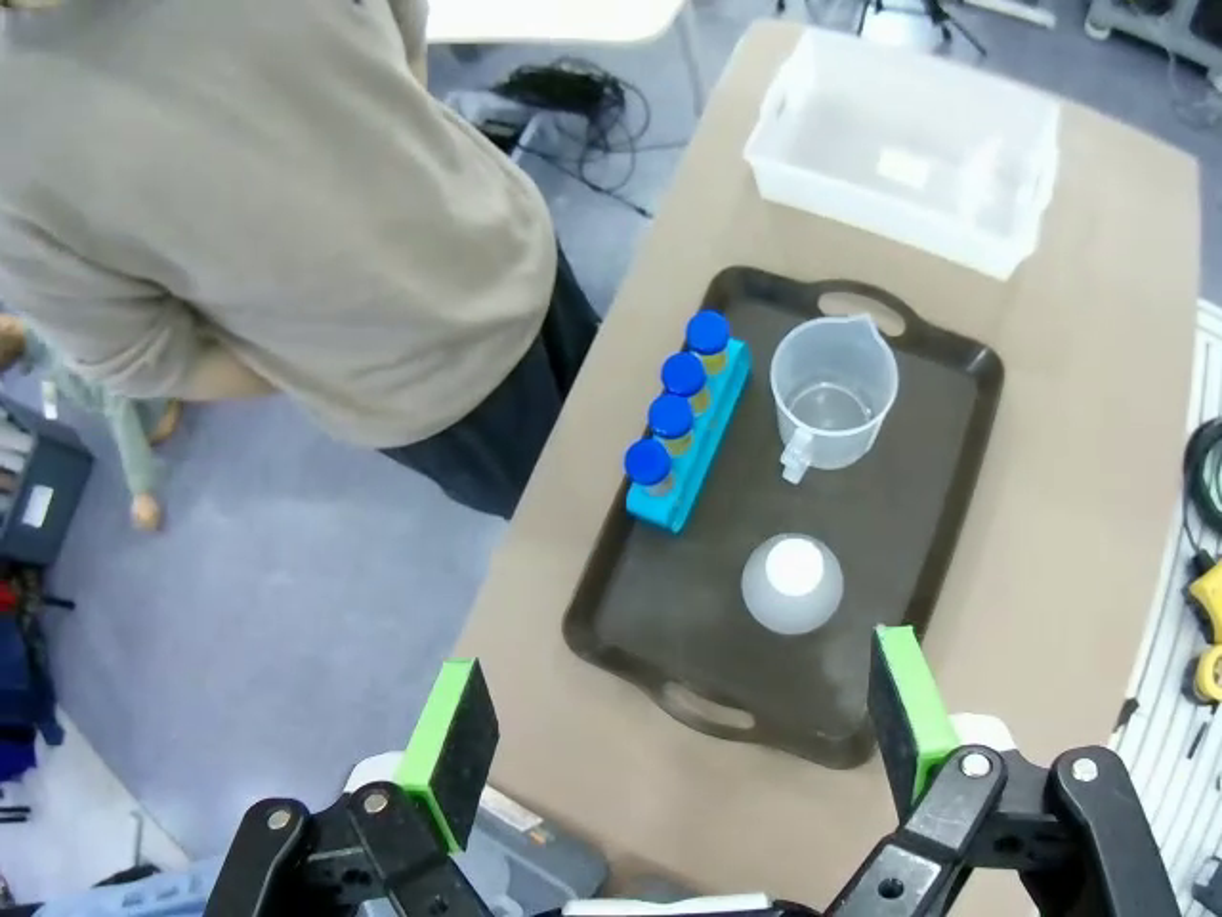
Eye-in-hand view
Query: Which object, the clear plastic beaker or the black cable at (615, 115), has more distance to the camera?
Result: the black cable
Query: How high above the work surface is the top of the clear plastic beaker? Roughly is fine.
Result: 12 centimeters
